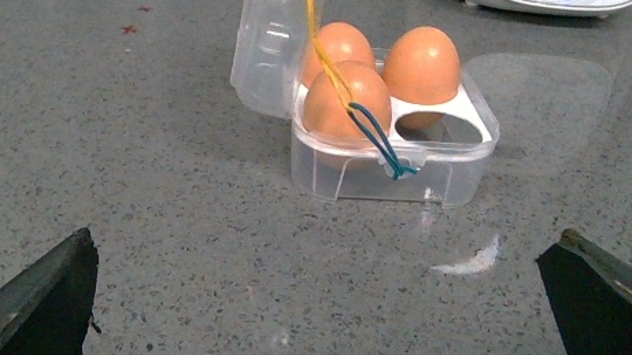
How far is the box seen at x=395, y=165 from where the fingertips are? Use inches.
about 5.9 inches
